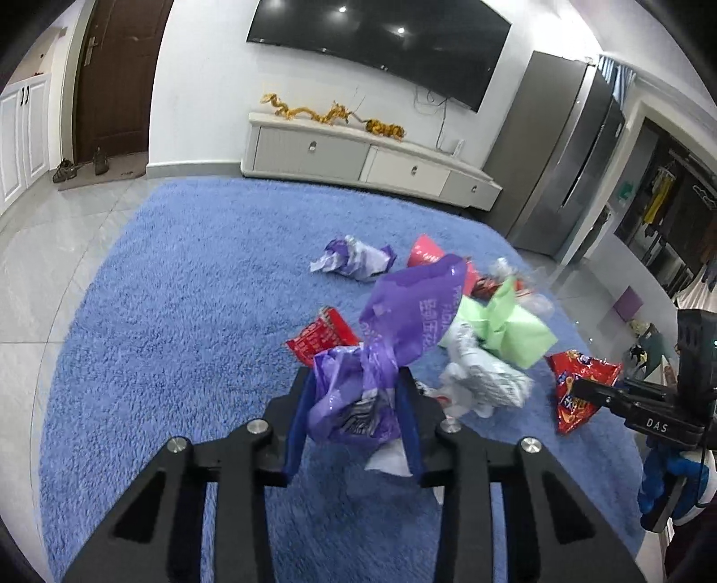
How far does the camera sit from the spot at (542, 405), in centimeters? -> 20.4 cm
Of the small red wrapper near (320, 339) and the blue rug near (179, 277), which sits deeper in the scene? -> The blue rug
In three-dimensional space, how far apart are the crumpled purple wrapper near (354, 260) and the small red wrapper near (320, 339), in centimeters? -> 9.1 cm
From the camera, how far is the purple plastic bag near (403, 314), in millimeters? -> 112 mm
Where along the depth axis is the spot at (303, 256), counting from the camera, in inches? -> 10.0 in
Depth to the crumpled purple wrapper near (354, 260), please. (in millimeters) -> 233 mm
